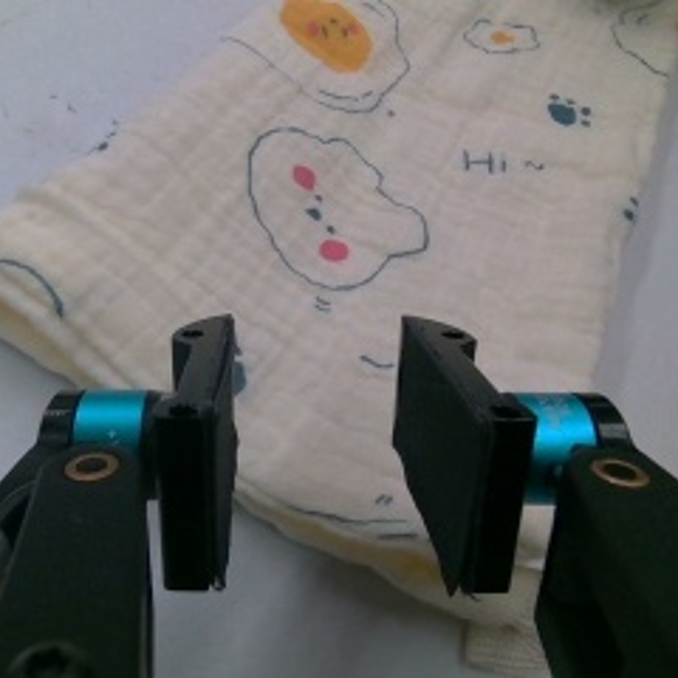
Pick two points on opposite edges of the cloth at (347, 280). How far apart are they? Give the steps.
Physical span ≈ 15.5 cm
Endpoints: (10, 206), (601, 336)
Span in pixels = √((601 - 10)² + (336 - 206)²) = 605 px
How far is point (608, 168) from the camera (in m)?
0.21
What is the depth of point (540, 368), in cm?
15.8
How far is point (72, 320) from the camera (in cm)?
13.3
